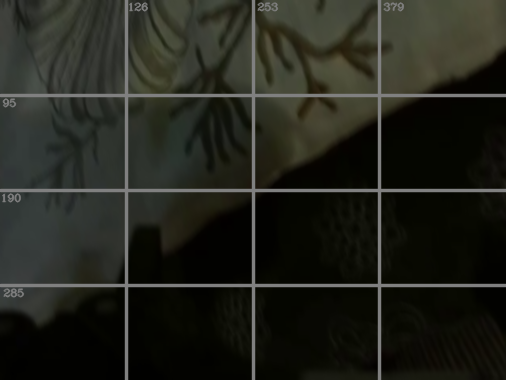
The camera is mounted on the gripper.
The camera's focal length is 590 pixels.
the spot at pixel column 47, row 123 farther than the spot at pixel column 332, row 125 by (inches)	2.3
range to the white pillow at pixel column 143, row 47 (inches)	11.1
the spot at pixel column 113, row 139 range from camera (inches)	11.3
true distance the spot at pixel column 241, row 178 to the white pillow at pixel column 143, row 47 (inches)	3.2
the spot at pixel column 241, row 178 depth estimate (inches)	10.8
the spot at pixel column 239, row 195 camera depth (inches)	11.3
